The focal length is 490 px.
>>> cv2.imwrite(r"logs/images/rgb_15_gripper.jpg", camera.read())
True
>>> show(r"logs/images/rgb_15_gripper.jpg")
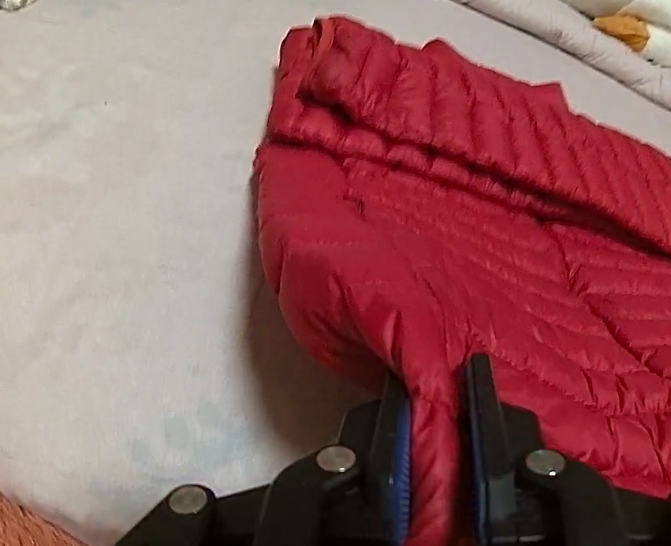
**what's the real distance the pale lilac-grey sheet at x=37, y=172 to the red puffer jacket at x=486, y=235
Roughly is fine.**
I'd say 304 millimeters.

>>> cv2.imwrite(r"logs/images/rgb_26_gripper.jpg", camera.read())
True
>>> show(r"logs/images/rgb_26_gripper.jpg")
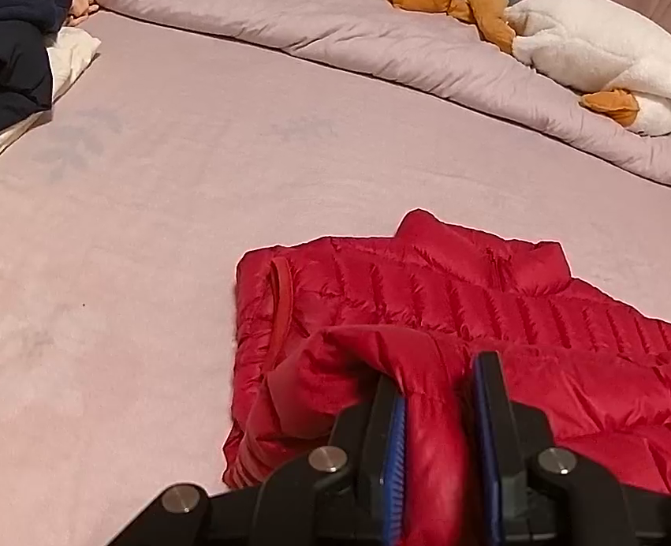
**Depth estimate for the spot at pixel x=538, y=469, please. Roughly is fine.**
Roughly 70 millimeters.

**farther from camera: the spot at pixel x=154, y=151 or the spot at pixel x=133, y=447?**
The farther one is the spot at pixel x=154, y=151.

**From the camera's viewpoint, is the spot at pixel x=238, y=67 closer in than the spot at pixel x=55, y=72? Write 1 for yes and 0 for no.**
0

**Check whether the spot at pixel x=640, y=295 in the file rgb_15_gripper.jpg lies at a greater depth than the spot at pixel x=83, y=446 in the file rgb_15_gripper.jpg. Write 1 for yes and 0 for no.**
1

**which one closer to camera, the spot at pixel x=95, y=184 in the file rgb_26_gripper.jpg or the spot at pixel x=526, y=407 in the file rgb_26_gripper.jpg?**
Looks like the spot at pixel x=526, y=407 in the file rgb_26_gripper.jpg.

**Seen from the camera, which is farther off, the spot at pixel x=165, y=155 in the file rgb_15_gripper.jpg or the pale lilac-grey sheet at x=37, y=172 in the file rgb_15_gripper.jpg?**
The spot at pixel x=165, y=155 in the file rgb_15_gripper.jpg is the more distant one.

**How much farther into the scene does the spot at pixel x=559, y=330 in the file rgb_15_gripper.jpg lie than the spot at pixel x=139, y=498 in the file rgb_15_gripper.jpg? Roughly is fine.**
The spot at pixel x=559, y=330 in the file rgb_15_gripper.jpg is farther by 35 millimeters.

